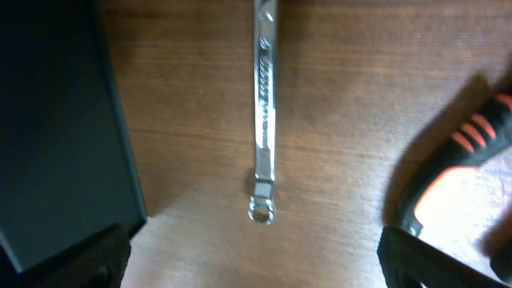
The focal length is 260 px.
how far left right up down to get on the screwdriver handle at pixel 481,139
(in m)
0.094 m to the right and 0.028 m up

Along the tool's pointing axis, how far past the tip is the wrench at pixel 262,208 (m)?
Approximately 0.066 m

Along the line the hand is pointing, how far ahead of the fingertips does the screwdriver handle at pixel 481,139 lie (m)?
Approximately 0.026 m

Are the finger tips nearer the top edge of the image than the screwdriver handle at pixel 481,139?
No

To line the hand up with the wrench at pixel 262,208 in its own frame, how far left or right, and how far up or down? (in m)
0.005 m to the right and 0.039 m down

